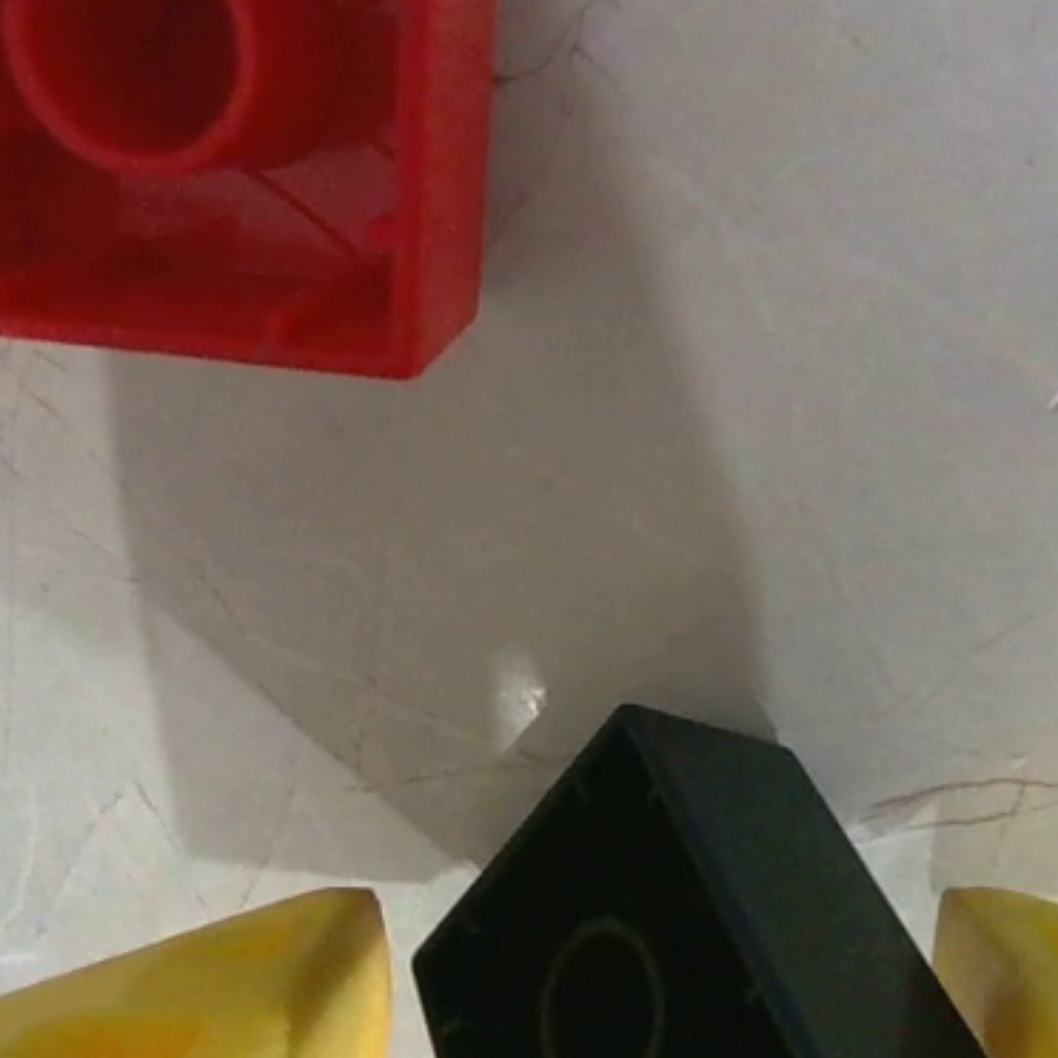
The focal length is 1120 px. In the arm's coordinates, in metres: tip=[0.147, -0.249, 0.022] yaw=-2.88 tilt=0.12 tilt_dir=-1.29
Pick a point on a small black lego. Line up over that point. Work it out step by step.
Small black lego: pixel (708, 965)
Spot straight below the gripper: (657, 949)
Offset right in the picture ~ 0.003 m
Offset up in the picture ~ 0.013 m
Picture right, in the arm's axes = (cos(yaw), sin(yaw)) = (cos(-2.88), sin(-2.88)) = (-0.966, -0.259)
Picture up, in the arm's axes = (-sin(yaw), cos(yaw)) = (0.259, -0.966)
Move = offset right * picture right + offset up * picture up = 0.003 * (-0.966, -0.259) + 0.013 * (0.259, -0.966) = (0.000, -0.013) m
Target = tip + move = (0.147, -0.249) + (0.000, -0.013) = (0.147, -0.262) m
Distance to move = sqrt(0.000**2 + (-0.013)**2) = 0.013 m
Lined up to begin with (within 0.02 m)? 0.013 < 0.02, so yes
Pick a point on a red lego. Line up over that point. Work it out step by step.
Red lego: pixel (124, 95)
Spot straight below the gripper: (657, 949)
Offset right in the picture ~ -0.029 m
Offset up in the picture ~ 0.066 m
Picture right, in the arm's axes = (cos(yaw), sin(yaw)) = (cos(-2.88), sin(-2.88)) = (-0.966, -0.259)
Picture up, in the arm's axes = (-sin(yaw), cos(yaw)) = (0.259, -0.966)
Move = offset right * picture right + offset up * picture up = -0.029 * (-0.966, -0.259) + 0.066 * (0.259, -0.966) = (0.045, -0.056) m
Target = tip + move = (0.147, -0.249) + (0.045, -0.056) = (0.192, -0.305) m
Distance to move = sqrt(0.045**2 + (-0.056)**2) = 0.072 m
Lined up to begin with (within 0.02 m)? 0.072 >= 0.02, so no
